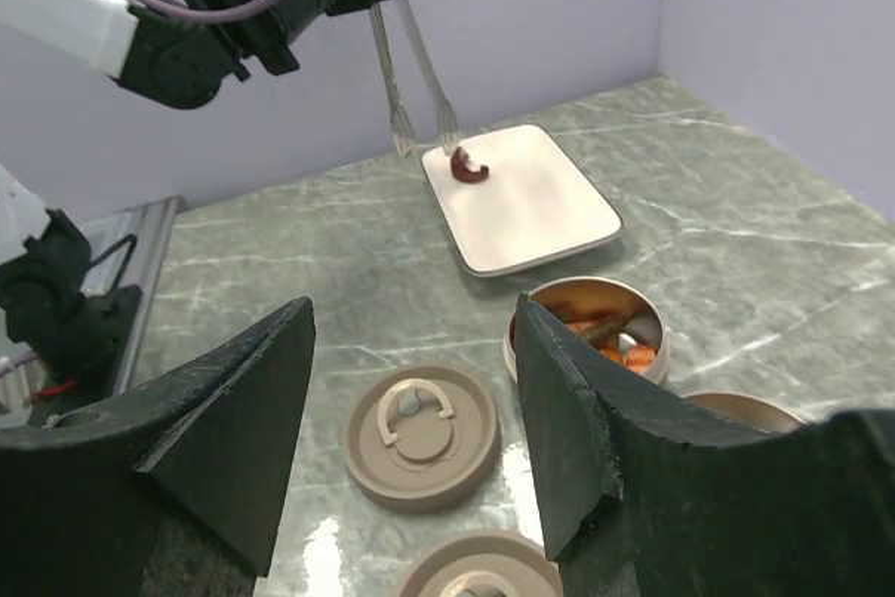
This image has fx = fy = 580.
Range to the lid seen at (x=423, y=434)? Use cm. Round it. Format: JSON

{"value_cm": 42}

